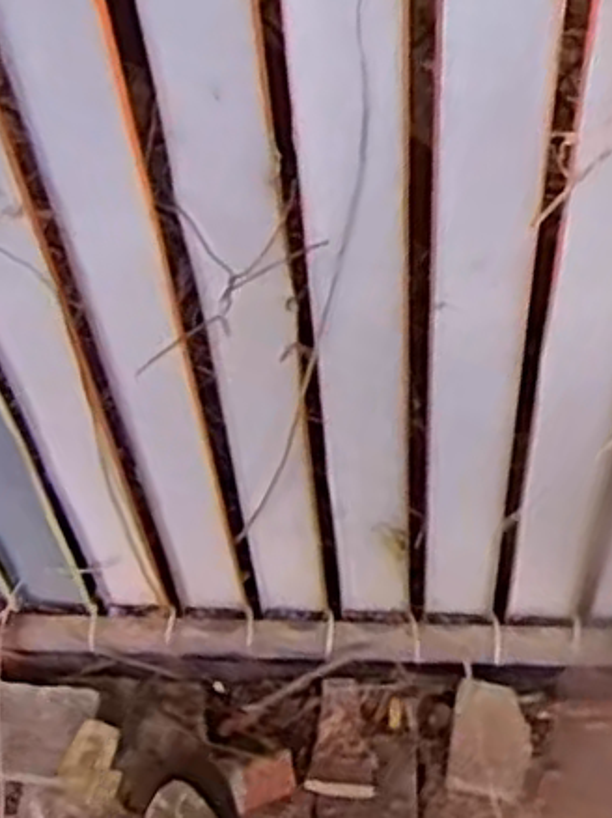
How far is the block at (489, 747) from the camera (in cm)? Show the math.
Opposite edges: (490, 682), (491, 799)
Real size ≈ 13.9 cm
Apparent size = √((491 - 490)² + (799 - 682)²) = 117 px
Focal length ≈ 1090 px
Distance = focal length × real size / apparent size = 1090 × 13.9 / 117 = 129.5 cm
